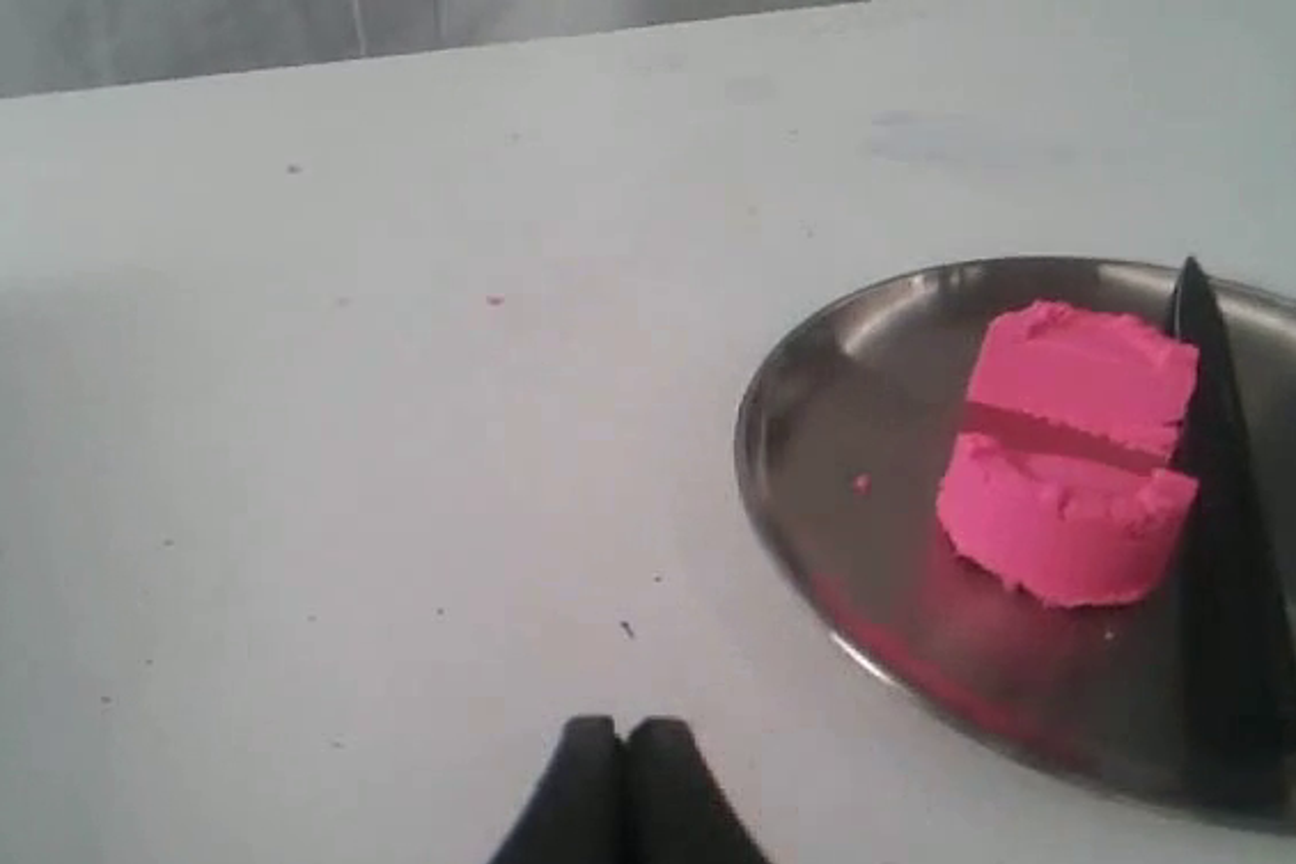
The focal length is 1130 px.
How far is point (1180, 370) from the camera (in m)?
0.362
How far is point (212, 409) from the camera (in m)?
0.395
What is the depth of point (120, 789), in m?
0.275
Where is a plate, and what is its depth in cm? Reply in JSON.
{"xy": [845, 413], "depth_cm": 39.2}
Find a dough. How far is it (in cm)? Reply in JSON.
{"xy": [1056, 523], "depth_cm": 31.4}
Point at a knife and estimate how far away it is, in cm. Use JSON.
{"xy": [1232, 576], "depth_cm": 33.6}
